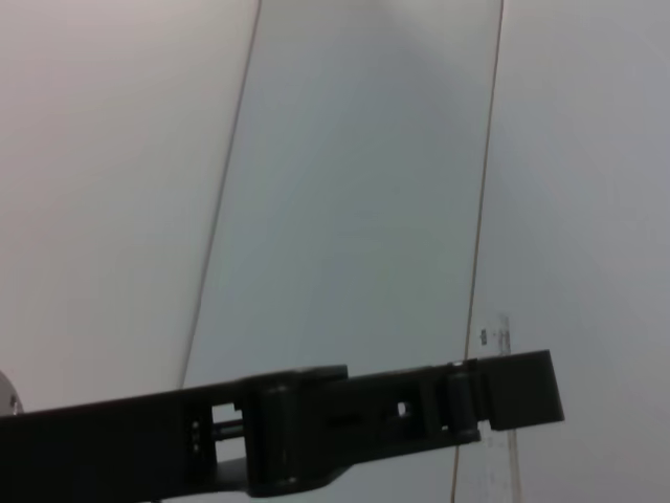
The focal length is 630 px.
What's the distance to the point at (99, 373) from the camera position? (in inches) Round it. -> Approximately 30 in.
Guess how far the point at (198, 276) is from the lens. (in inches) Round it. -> Approximately 33 in.
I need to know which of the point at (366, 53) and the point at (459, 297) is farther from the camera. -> The point at (366, 53).
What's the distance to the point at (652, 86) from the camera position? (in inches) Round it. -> Approximately 20 in.
